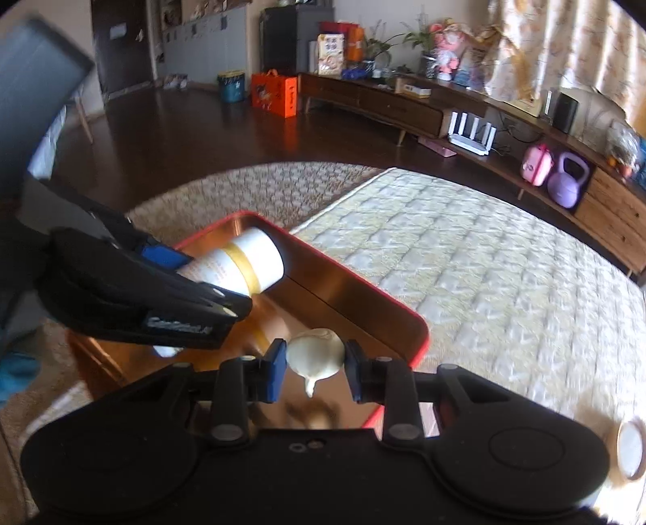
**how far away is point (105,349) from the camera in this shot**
0.19 m.

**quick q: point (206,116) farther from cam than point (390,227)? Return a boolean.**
True

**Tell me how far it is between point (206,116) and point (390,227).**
2.39 m.

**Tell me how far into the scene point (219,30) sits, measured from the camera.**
2.13 m.

